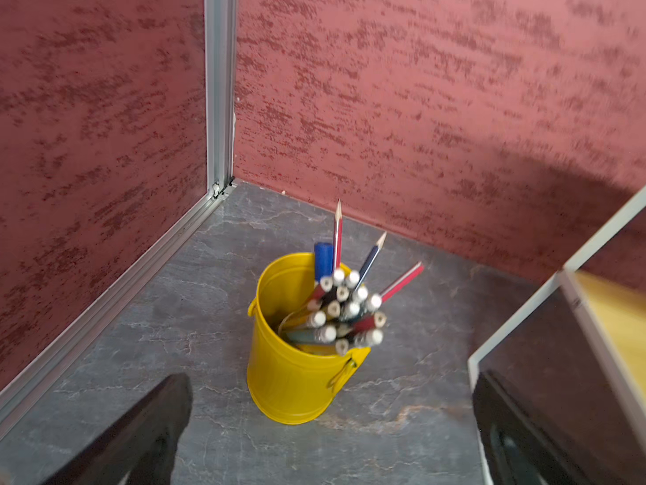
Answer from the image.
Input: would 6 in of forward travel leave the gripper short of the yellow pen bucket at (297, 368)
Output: No
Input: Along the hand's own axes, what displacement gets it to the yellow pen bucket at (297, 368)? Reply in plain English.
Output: In gripper coordinates, the offset from the fingertips to the yellow pen bucket at (297, 368) is 1.0 in to the left, 4.0 in down and 3.4 in forward.
